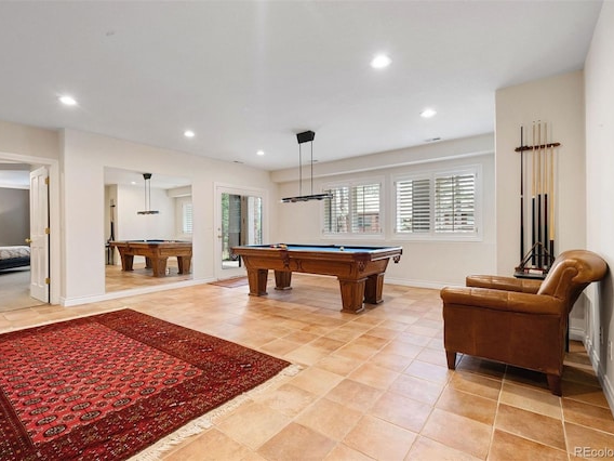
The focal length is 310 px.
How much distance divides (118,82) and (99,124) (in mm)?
1630

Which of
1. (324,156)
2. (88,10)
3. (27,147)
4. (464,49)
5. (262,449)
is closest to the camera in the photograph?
(262,449)

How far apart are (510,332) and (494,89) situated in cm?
262

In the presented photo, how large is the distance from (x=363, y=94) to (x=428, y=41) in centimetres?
107

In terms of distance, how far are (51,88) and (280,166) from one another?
15.4 ft

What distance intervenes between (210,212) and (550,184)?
18.4ft

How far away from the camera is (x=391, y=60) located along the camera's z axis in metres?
2.83

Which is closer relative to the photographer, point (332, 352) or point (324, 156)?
point (332, 352)

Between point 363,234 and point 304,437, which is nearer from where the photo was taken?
point 304,437

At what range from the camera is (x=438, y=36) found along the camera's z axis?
249cm

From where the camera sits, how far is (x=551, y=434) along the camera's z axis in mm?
1739

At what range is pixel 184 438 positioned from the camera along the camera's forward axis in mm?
1669

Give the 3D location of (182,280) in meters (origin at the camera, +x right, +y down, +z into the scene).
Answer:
(-2.58, 1.04, 6.38)

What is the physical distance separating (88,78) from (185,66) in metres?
1.07

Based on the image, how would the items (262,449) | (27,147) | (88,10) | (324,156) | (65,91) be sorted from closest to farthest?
(262,449)
(88,10)
(65,91)
(27,147)
(324,156)

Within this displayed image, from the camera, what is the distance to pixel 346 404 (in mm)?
2027

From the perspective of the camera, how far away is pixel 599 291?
242 centimetres

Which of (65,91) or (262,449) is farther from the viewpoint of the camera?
(65,91)

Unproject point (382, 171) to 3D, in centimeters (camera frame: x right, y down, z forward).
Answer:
(155, -122, 656)

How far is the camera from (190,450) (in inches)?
62.1

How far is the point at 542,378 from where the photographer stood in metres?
2.42

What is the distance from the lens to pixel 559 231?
3.15m

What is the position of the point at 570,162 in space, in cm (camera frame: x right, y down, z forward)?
(254, -65, 310)
